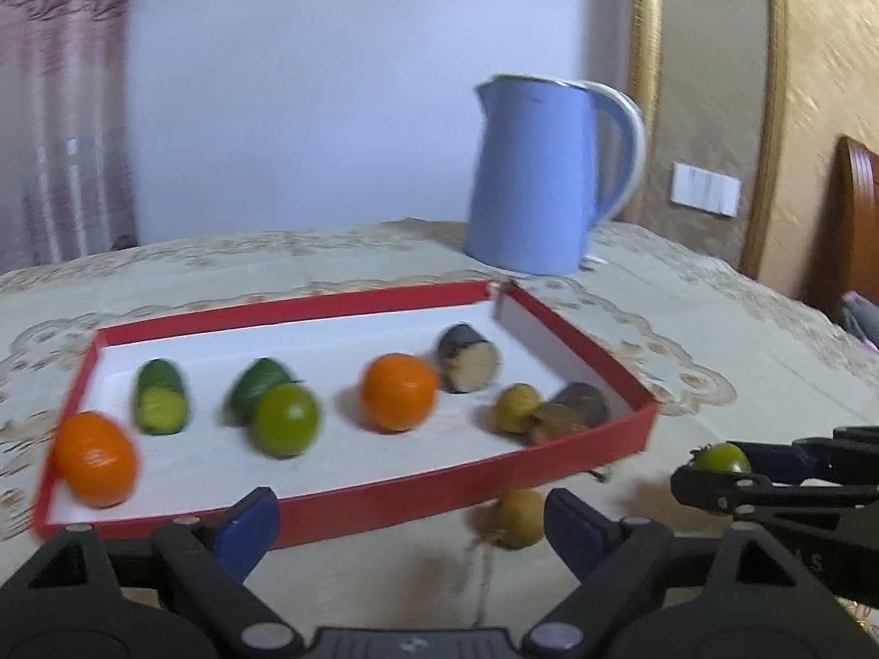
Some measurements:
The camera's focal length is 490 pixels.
Horizontally in the camera view, the space between the green tomato located at x=719, y=458 and the green fruit located at x=286, y=413 lies on which side of the green fruit located at x=286, y=413, right or left? Format: JSON
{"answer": "right"}
Would the blue kettle located at x=535, y=198 take up less room on the table than the green fruit located at x=286, y=413? Format: JSON
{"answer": "no"}
Rebuilding this photo as paper cutout layers, should the blue kettle located at x=535, y=198 be placed behind the green tomato located at x=719, y=458? Format: JSON
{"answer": "yes"}
Explaining to a person looking back at the camera: is the green tomato located at x=719, y=458 on their left or right relative to the green fruit located at x=286, y=413? Format: JSON
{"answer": "left"}
